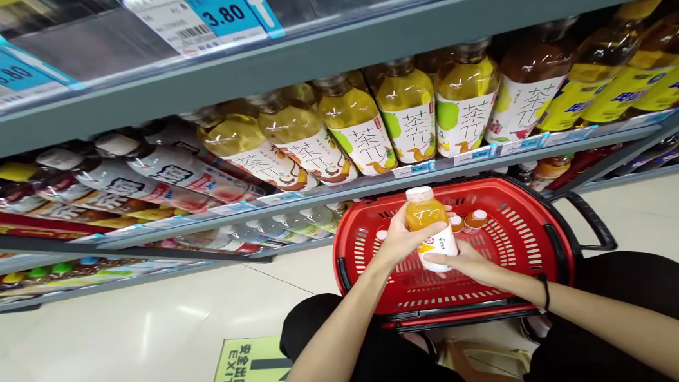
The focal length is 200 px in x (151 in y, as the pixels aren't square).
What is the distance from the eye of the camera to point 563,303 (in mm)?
177

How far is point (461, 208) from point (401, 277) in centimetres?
38.1

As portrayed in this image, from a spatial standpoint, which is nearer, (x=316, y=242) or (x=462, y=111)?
(x=462, y=111)

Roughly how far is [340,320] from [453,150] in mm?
375

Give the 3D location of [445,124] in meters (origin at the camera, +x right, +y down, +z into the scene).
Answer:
(0.151, -0.129, 0.274)

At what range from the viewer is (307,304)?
386mm

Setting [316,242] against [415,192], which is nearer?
[415,192]

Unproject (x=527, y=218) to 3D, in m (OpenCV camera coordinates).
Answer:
(0.429, 0.081, 0.368)

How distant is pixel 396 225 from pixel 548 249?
1.137 feet

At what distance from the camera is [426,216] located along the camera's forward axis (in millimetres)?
279

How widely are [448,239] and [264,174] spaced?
12.27 inches

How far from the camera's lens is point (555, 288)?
0.191 meters

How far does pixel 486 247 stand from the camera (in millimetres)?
588

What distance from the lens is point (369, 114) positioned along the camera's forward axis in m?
0.271

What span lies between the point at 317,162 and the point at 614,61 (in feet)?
1.343

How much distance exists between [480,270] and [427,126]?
289 mm

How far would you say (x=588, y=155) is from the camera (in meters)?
0.359

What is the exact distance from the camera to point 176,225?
0.534 m

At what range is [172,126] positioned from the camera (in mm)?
399

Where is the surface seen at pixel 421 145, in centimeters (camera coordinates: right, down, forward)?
(13.1, -9.8, 31.5)
